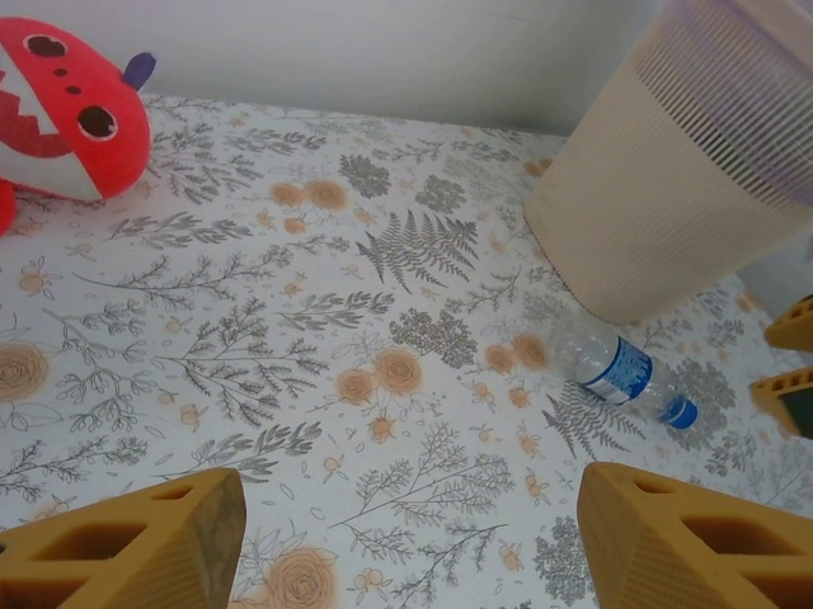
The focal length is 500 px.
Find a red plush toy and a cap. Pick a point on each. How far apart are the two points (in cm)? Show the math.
Red plush toy: pixel (74, 127), depth: about 32.5 cm
Cap: pixel (681, 411), depth: about 47.0 cm
Offset across the image: about 52.7 cm
Depth offset = 47.0 - 32.5 = 14.5 cm
Total distance = sqrt(offset across the image^2 + depth offset^2) = sqrt(52.7^2 + 14.5^2) = 54.7 cm
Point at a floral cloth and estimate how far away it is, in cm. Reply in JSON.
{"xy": [306, 307], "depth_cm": 41.2}
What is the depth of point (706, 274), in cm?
45.6
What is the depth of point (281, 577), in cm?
29.9
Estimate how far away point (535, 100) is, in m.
0.730
